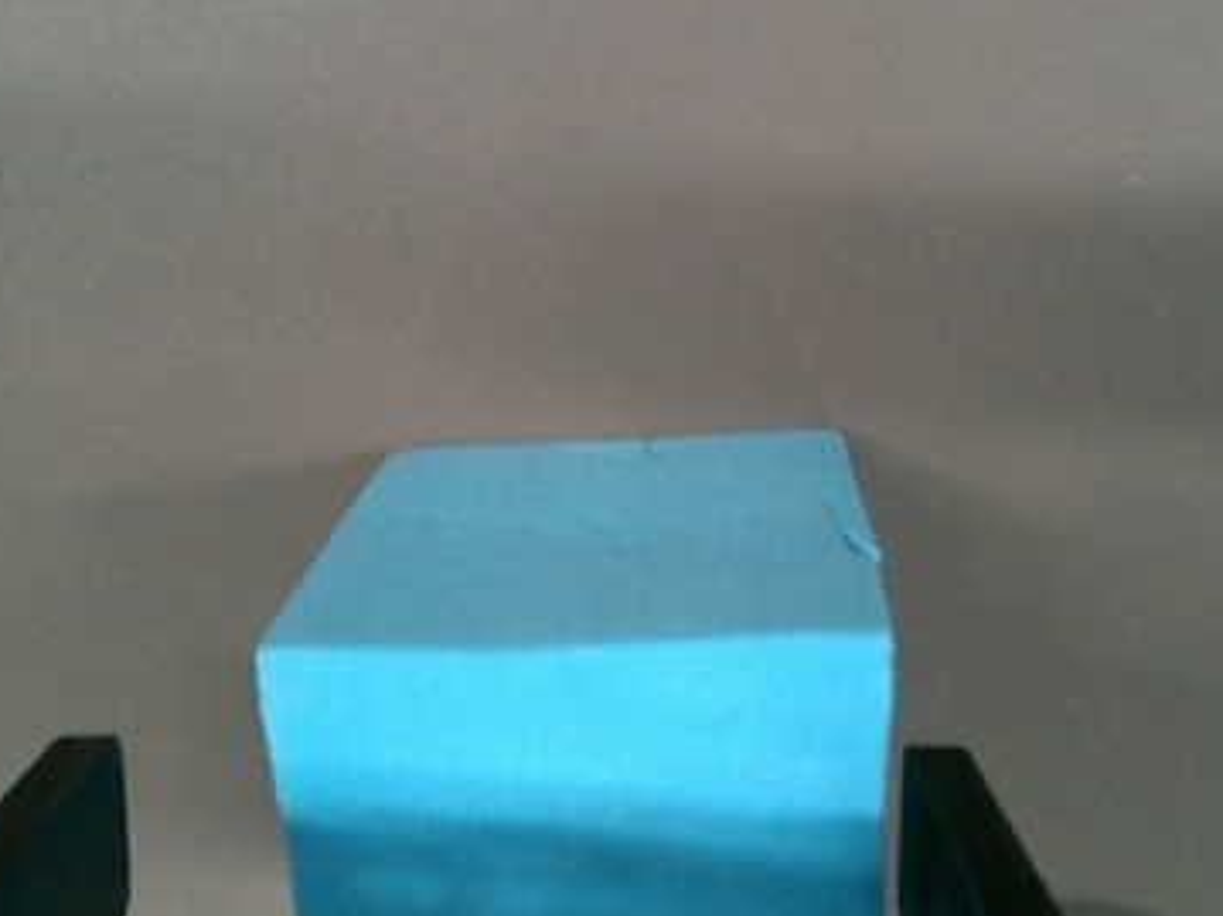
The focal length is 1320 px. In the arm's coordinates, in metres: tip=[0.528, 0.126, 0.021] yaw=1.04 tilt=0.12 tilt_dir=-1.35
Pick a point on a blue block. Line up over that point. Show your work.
Blue block: pixel (587, 784)
Where the gripper would land: (525, 774)
Offset right in the image ≈ 0.011 m
Offset up in the image ≈ 0.019 m
Image right, in the arm's axes = (cos(yaw), sin(yaw)) = (cos(1.04), sin(1.04)) = (0.506, 0.862)
Image up, in the arm's axes = (-sin(yaw), cos(yaw)) = (-0.862, 0.506)
Move = offset right × image right + offset up × image up = 0.011 × (0.506, 0.862) + 0.019 × (-0.862, 0.506) = (-0.011, 0.019) m
Target = tip + move = (0.528, 0.126) + (-0.011, 0.019) = (0.517, 0.145) m
Distance to move = √((-0.011)² + 0.019²) = 0.022 m
Lined up before the move (within 0.02 m)? 0.022 ≥ 0.02, so no
